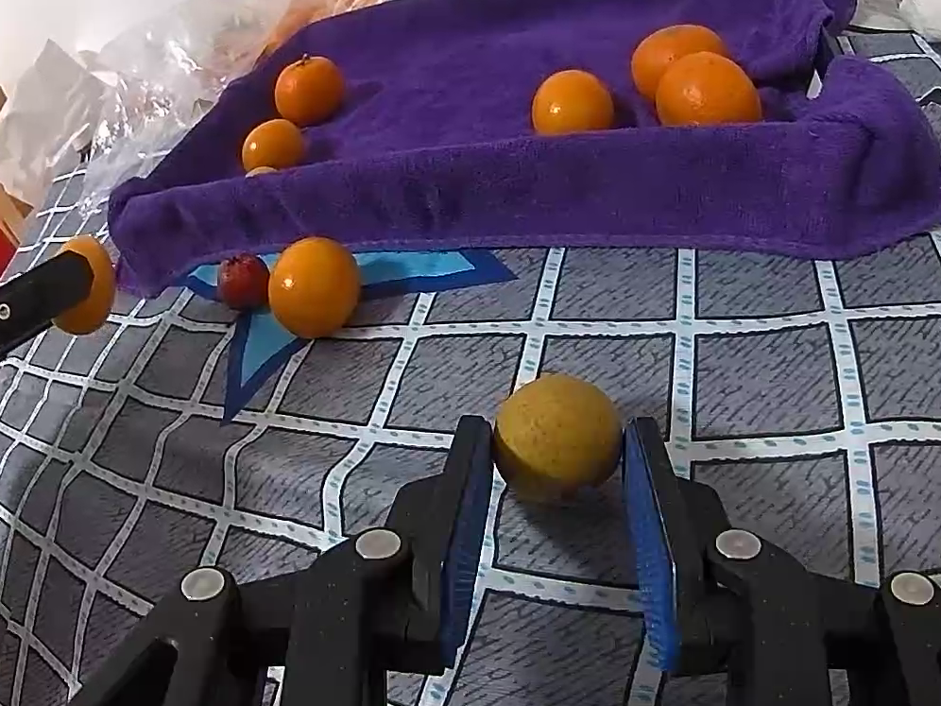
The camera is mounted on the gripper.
Q1. How wide does the hand have to open to take the yellow fruit at pixel (557, 439)?
A1. 25 millimetres

Q2. How far is the yellow fruit at pixel (557, 439) away from the small red fruit at pixel (243, 280)?
A2. 155 millimetres

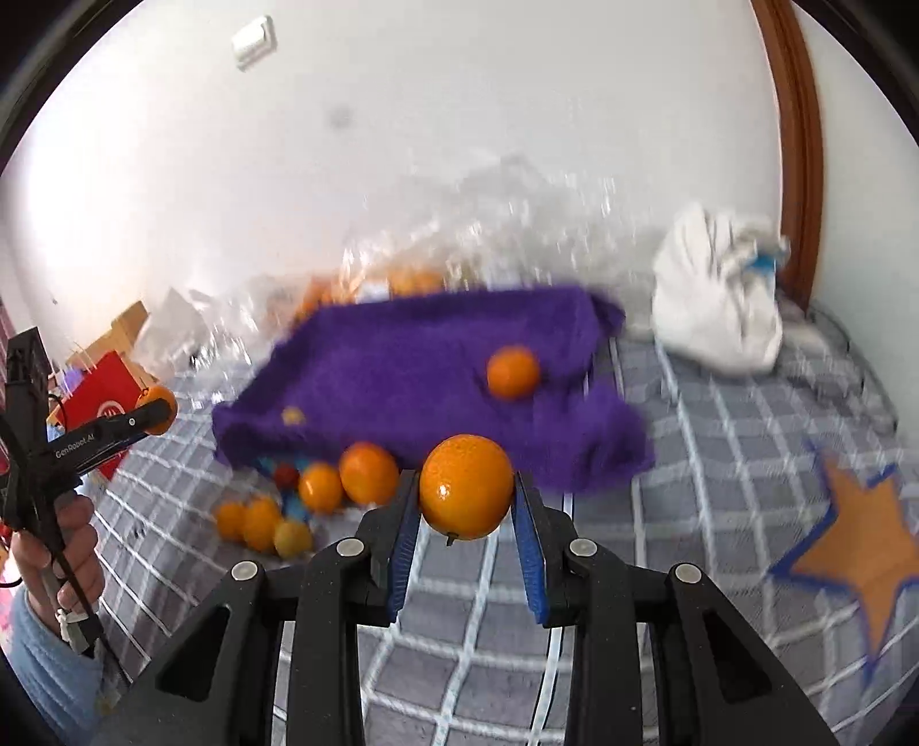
Q3. How wide does the hand have to open to take the smaller orange?
A3. 30 millimetres

Q4. How far is the smaller orange at pixel (465, 489) away from the purple towel at pixel (412, 368)?
A4. 246 millimetres

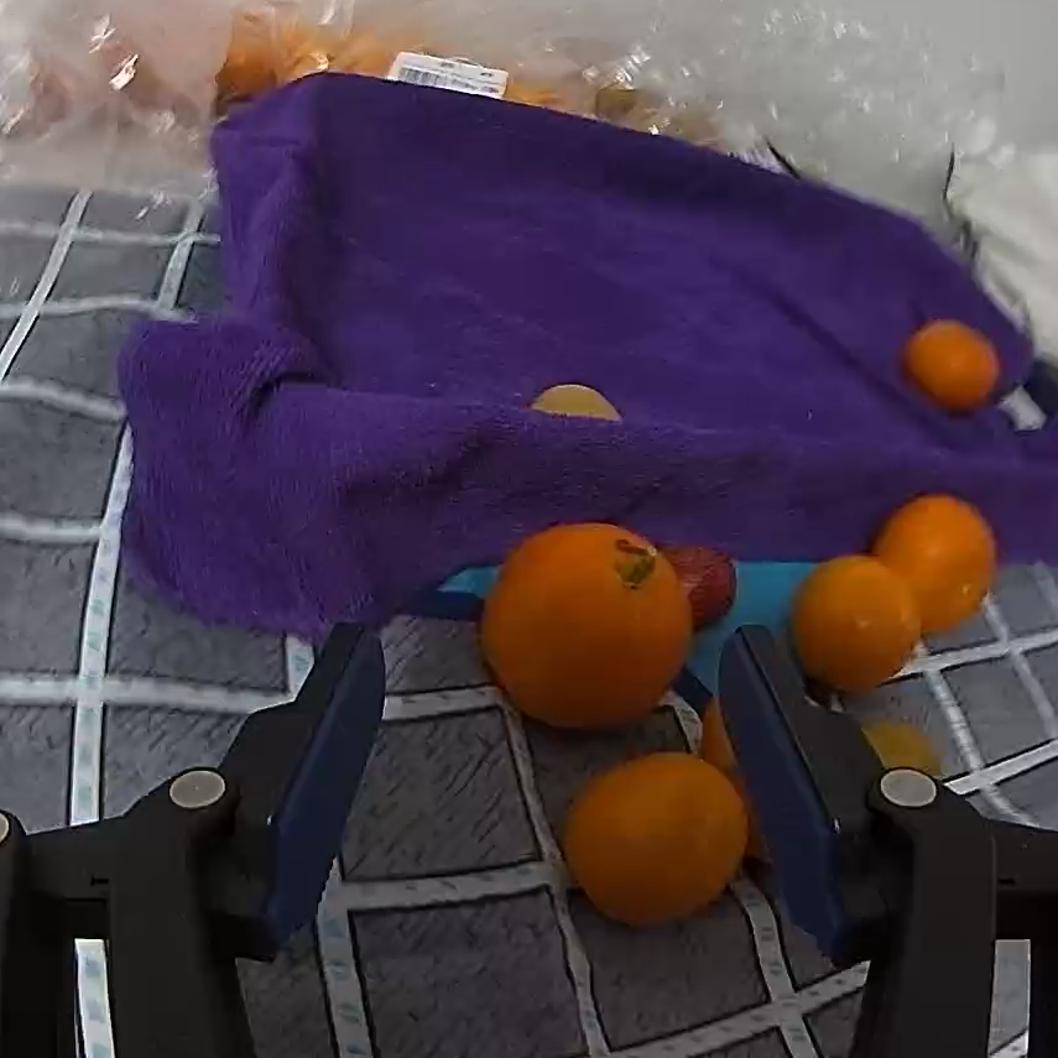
Q5. How wide does the hand have to open to take the big orange?
A5. 42 millimetres

